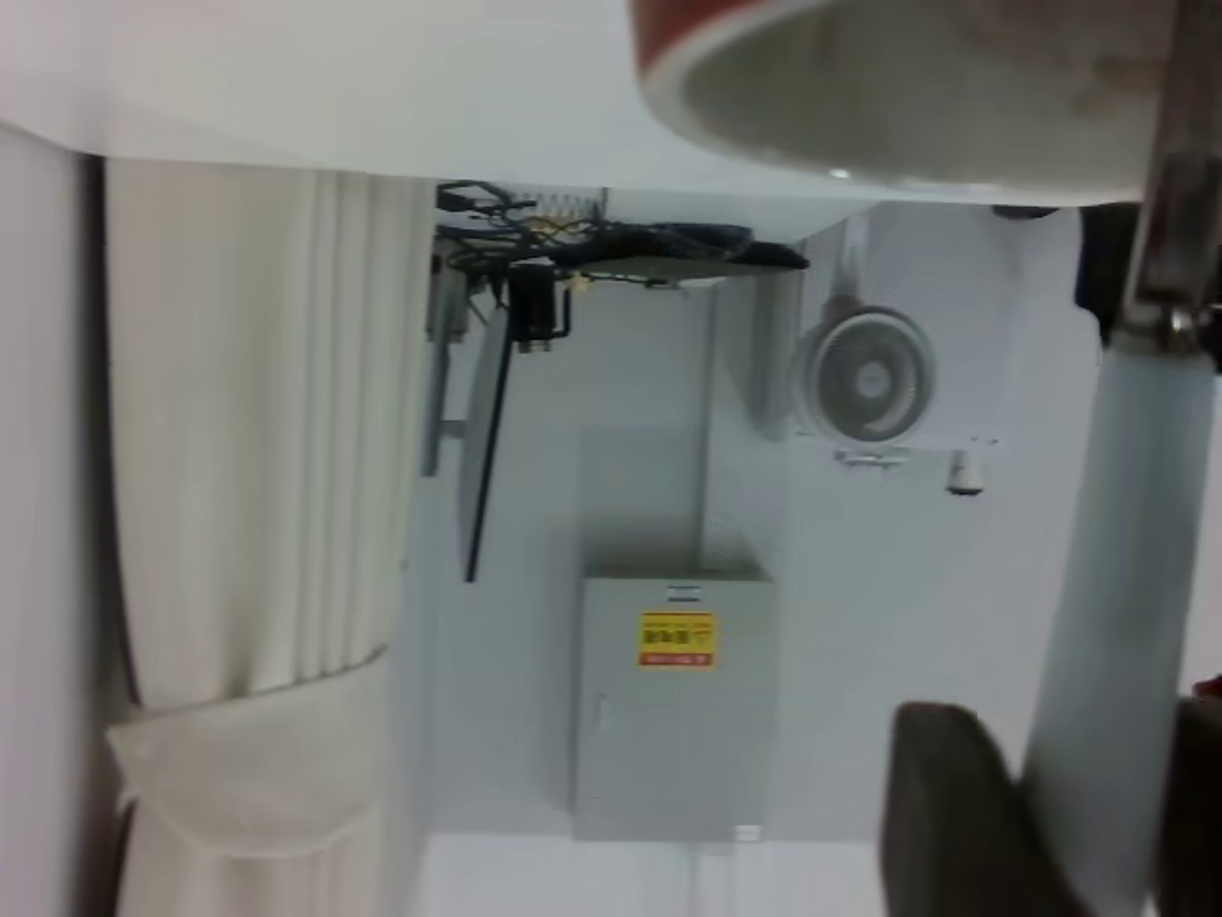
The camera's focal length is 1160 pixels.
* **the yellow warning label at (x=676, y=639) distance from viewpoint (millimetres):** 2126
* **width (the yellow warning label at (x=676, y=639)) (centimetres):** 14.0
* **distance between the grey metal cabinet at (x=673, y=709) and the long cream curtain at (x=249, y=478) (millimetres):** 1619
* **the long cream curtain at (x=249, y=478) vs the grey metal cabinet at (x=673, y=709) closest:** long cream curtain
